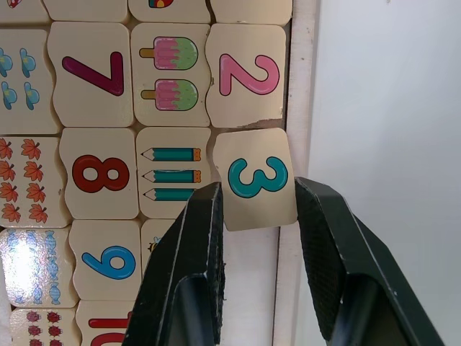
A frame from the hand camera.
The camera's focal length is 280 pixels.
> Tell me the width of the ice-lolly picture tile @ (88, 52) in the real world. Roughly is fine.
3 cm
